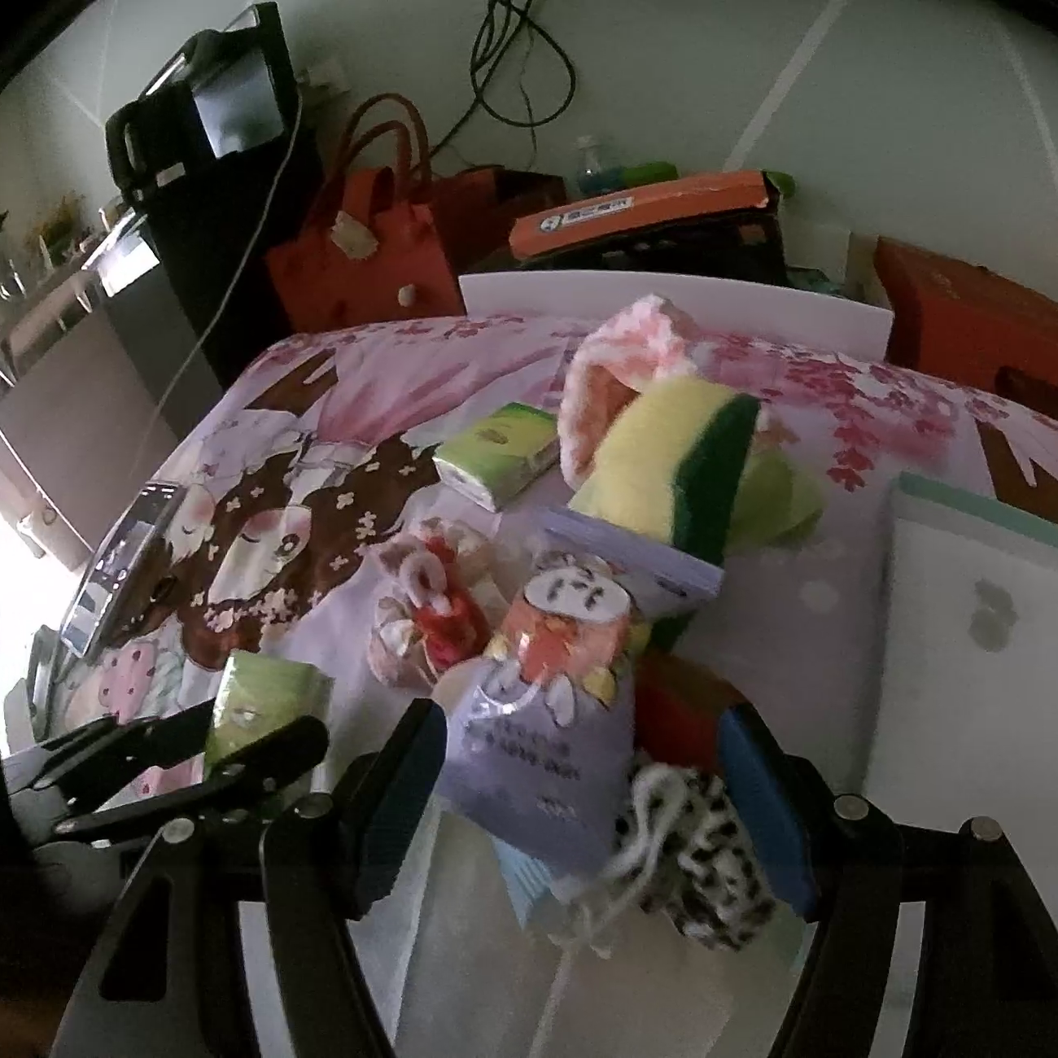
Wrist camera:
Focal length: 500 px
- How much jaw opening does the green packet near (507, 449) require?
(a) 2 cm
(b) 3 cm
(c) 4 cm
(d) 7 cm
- (d)
